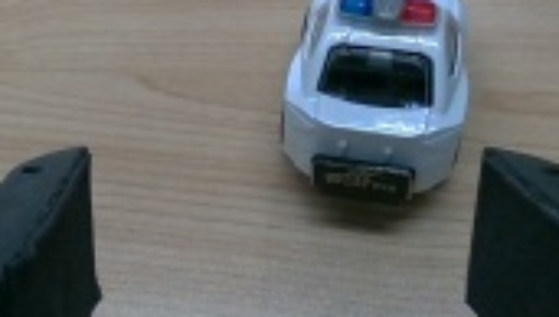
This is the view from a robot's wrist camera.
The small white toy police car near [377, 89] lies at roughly 15.7cm from the camera.
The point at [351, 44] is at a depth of 15.5cm.
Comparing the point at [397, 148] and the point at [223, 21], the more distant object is the point at [223, 21].
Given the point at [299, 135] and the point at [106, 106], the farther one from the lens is the point at [106, 106].
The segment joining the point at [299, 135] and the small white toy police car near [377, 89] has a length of 2.0cm.
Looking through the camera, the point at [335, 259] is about 16.3cm away.
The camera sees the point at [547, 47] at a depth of 19.7cm.
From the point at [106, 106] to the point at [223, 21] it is 4.3cm.
